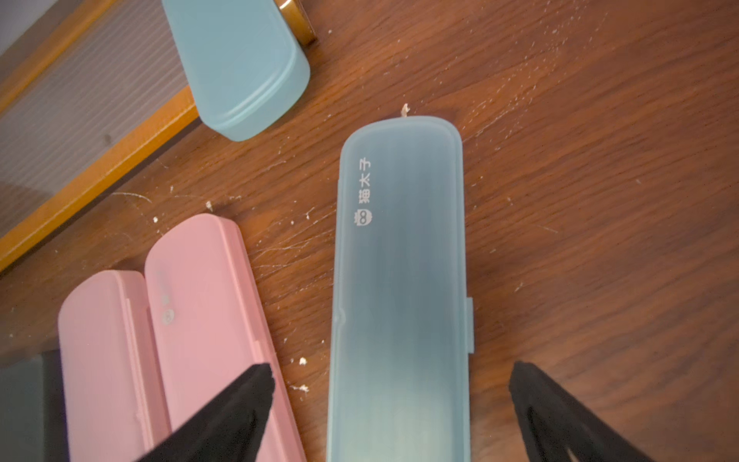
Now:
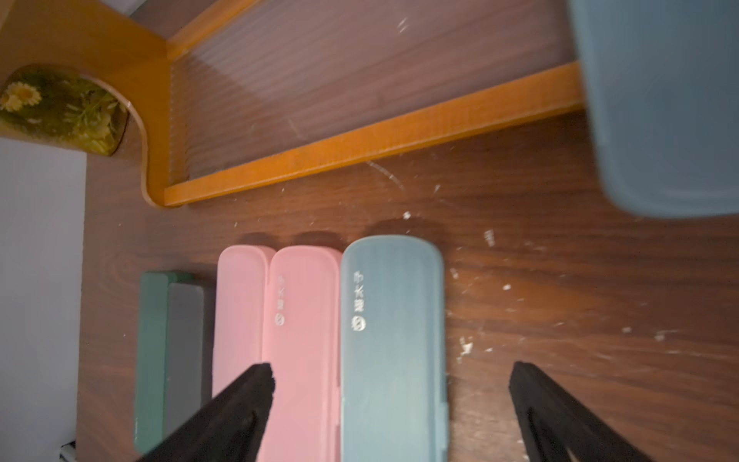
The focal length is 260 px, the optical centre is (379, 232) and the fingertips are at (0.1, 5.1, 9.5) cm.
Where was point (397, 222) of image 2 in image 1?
[150, 228]
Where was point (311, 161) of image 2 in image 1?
[57, 207]
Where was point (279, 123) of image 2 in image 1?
[33, 192]
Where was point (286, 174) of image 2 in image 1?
[39, 227]
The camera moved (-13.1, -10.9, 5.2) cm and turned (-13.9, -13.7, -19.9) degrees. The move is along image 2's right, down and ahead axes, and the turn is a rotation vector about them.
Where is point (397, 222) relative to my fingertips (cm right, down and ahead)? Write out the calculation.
Match in image 1: (150, 228)
Lens distortion: small
Without the rotation = (150, 228) rotated by (13.9, 13.7, 19.9) degrees = (255, 108)
Parallax in x = 255 - 397 = -142 px
Pixels from centre = 255 - 379 = -124 px
Depth = (focal length * move right - pixels from centre * move ahead) / parallax = (260 * (-13.1) - (-124) * 5.2) / (-142) = (-3406 - (-644.8)) / (-142) = -2761.2 / (-142) = 19.4 cm
Right of the camera = (x - centre x) * depth / focal length = (397 - 379) * 19.4 / 260 = 1.3 cm
Down from the camera = (y - centre y) * depth / focal length = (222 - 232) * 19.4 / 260 = -0.7 cm
From the fingertips = (right, down, depth) - fingertips = (1.3, -0.7, 19.4) - (0.1, 5.1, 9.5) = (1.2, -5.8, 9.9) cm
Would closing now pinch that exact spot? no
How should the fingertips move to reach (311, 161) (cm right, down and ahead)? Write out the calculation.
Match in image 1: (57, 207)
Lens distortion: small
Without the rotation = (57, 207) rotated by (13.9, 13.7, 19.9) degrees = (191, 67)
Parallax in x = 191 - 311 = -120 px
Pixels from centre = 191 - 379 = -188 px
Depth = (focal length * move right - pixels from centre * move ahead) / parallax = (260 * (-13.1) - (-188) * 5.2) / (-120) = (-3406 - (-977.6)) / (-120) = -2428.4 / (-120) = 20.2 cm
Right of the camera ≈ -5.3 cm
Down from the camera ≈ -5.1 cm
From the fingertips = (right, down, depth) - fingertips = (-5.3, -5.1, 20.2) - (0.1, 5.1, 9.5) = (-5.4, -10.2, 10.7) cm
Would closing now pinch that exact spot? no
